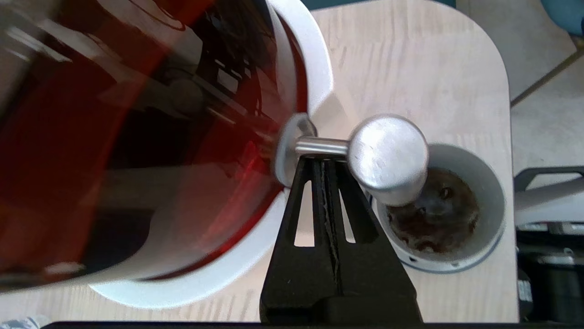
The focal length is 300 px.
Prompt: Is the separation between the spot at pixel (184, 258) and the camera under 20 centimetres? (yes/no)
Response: yes

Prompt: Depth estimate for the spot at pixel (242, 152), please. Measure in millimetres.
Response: roughly 114 millimetres

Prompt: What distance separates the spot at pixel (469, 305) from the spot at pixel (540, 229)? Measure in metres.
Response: roughly 0.662 metres

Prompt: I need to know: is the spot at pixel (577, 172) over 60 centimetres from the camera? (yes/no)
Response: yes

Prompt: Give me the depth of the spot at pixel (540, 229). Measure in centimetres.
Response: roughly 75.9 centimetres

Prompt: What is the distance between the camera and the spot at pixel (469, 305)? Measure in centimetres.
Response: roughly 29.2 centimetres

